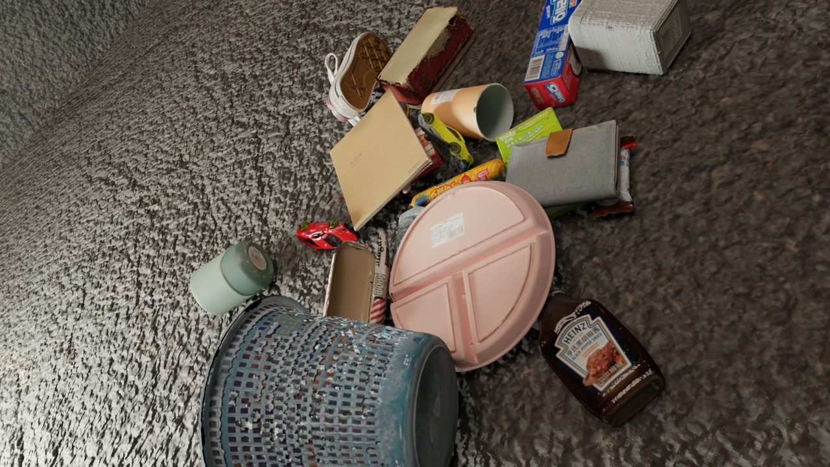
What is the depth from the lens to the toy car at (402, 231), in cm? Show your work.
Edge pixels: (422, 206), (390, 262)
Actual size across the view ~ 8.7 cm
Size in pixels = sqrt((422 - 390)**2 + (262 - 206)**2) = 64 px
Focal length ~ 600 px
Depth = focal length * actual size / size in pixels = 600 * 8.7 / 64 = 81.6 cm
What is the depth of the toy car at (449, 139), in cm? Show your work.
Edge pixels: (422, 112), (467, 169)
Actual size across the view ~ 10.2 cm
Size in pixels = sqrt((467 - 422)**2 + (169 - 112)**2) = 73 px
Depth = focal length * actual size / size in pixels = 600 * 10.2 / 73 = 83.8 cm
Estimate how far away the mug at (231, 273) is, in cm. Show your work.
Edge pixels: (196, 301), (267, 253)
Actual size across the view ~ 13.6 cm
Size in pixels = sqrt((267 - 196)**2 + (301 - 253)**2) = 86 px
Depth = focal length * actual size / size in pixels = 600 * 13.6 / 86 = 94.9 cm
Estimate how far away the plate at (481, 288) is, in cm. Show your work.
Edge pixels: (471, 182), (471, 370)
Actual size across the view ~ 21.5 cm
Size in pixels = 370 - 182 = 188 px
Depth = focal length * actual size / size in pixels = 600 * 21.5 / 188 = 68.6 cm
